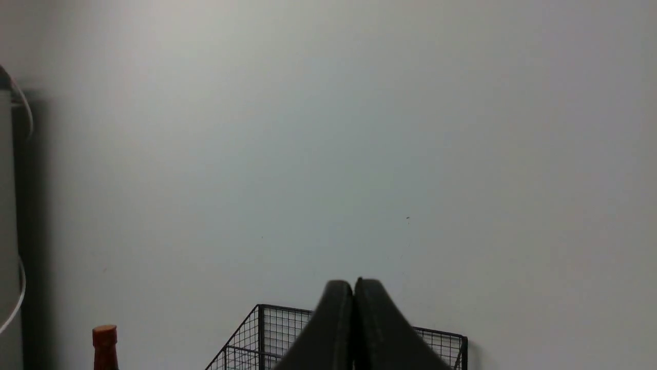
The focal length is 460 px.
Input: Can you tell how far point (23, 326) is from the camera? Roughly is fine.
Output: From the viewpoint of this photo, point (23, 326) is 107cm away.
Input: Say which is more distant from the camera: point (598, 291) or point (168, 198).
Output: Of point (598, 291) and point (168, 198), the camera is farther from point (168, 198).
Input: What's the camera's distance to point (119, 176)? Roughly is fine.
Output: Point (119, 176) sits 88cm from the camera.
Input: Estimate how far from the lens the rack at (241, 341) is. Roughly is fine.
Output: In camera coordinates, the rack at (241, 341) has a depth of 82cm.
